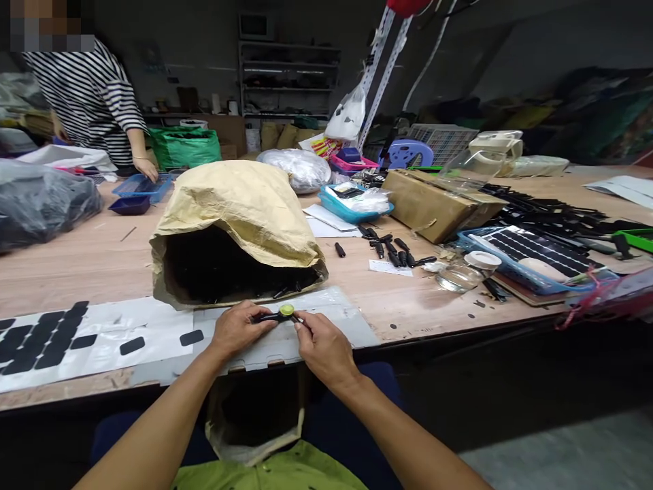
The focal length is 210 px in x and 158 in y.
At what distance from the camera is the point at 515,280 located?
0.667 metres

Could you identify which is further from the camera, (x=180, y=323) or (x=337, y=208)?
(x=337, y=208)

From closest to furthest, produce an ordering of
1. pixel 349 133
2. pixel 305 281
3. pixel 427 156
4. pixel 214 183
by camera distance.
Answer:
pixel 214 183
pixel 305 281
pixel 349 133
pixel 427 156

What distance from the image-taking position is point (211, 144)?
3.370 ft

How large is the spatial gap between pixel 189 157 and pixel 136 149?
0.873 ft

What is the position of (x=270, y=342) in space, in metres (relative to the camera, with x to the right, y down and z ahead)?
(-0.102, 0.240, 0.379)

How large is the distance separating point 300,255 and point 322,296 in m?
0.143

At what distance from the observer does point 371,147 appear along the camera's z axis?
3843 mm

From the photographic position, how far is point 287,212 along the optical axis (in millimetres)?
497

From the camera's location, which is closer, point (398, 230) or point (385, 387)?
point (385, 387)

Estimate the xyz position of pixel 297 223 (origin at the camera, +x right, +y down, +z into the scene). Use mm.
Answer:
(-70, -68, 502)

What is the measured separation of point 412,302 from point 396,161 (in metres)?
1.602

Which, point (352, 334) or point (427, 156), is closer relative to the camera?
point (352, 334)

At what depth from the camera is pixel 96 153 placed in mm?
809

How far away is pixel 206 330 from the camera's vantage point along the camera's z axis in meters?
0.367

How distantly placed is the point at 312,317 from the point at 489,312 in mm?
432

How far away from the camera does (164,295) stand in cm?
33.6

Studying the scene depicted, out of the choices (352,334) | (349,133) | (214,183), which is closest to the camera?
(214,183)

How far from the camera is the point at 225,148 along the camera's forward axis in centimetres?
265.1

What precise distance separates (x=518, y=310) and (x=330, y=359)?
51.7cm

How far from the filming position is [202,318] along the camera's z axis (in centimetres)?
38.5

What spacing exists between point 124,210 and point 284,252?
27.99 inches

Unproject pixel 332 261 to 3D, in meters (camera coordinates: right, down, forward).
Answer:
(0.014, 0.062, 0.634)
